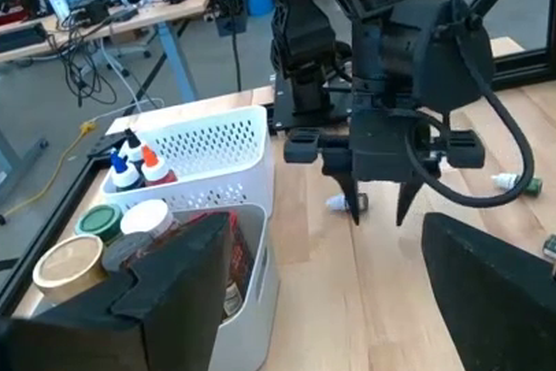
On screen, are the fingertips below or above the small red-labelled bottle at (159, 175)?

In the camera image, the fingertips are below the small red-labelled bottle at (159, 175).

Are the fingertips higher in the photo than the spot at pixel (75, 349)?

Yes.

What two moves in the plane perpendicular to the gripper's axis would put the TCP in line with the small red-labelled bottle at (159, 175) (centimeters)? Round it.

The sideways and vertical offset from the gripper's axis to the small red-labelled bottle at (159, 175) is 16 centimeters left and 13 centimeters down.

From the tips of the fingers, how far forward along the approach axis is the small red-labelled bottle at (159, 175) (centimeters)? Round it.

36 centimeters ahead.

